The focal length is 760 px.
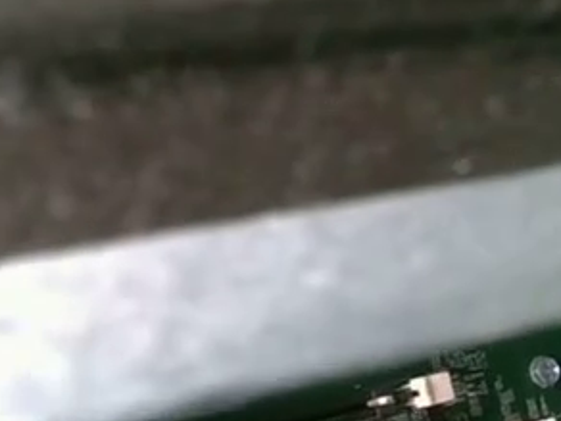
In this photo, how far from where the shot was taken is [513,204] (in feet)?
0.08

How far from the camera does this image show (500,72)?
26 millimetres

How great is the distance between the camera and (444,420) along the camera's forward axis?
0.18m

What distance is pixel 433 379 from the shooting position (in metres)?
0.17

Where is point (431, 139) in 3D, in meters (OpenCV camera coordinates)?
(0.005, -0.002, 0.025)

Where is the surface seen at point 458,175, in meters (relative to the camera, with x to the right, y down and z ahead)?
(0.006, -0.001, 0.025)

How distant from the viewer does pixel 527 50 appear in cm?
2.7

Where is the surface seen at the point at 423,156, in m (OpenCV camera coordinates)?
(0.005, -0.002, 0.025)

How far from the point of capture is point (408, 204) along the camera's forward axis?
0.02 meters

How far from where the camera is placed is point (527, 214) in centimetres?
2.5

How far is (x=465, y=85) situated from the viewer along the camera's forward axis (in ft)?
0.09

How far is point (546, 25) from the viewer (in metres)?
0.03
